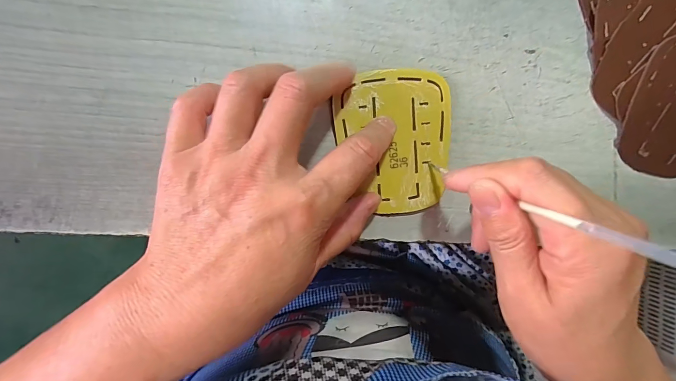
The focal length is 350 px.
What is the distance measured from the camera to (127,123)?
196 millimetres

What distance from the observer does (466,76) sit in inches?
8.68

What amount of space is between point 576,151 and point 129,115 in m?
0.28

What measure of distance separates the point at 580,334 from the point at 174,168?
0.647 feet

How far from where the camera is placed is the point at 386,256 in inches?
14.77

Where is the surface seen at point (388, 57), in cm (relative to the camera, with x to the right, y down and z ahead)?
(3.1, -8.1, 21.4)

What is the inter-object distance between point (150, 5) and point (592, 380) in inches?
11.46

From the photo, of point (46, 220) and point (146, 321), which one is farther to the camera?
point (46, 220)

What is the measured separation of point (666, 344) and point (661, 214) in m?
1.08

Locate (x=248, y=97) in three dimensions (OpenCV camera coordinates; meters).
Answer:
(-0.041, -0.043, 0.162)

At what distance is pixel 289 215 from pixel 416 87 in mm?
118

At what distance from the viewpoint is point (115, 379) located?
0.493 feet

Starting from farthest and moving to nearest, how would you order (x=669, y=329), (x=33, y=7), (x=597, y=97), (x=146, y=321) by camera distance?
(x=669, y=329) → (x=597, y=97) → (x=33, y=7) → (x=146, y=321)

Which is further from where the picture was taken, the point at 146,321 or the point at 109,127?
the point at 109,127

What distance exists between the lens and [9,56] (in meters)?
0.18

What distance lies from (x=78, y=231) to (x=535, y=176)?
23.3cm

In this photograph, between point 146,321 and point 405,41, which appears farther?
point 405,41

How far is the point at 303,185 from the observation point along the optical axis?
15.8 centimetres

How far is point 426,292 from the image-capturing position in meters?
0.33

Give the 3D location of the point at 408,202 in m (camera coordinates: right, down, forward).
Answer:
(0.044, 0.007, 0.218)

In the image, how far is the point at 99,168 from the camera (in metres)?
0.19

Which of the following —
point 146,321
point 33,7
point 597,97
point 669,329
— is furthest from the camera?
point 669,329

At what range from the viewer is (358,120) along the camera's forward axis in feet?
0.69
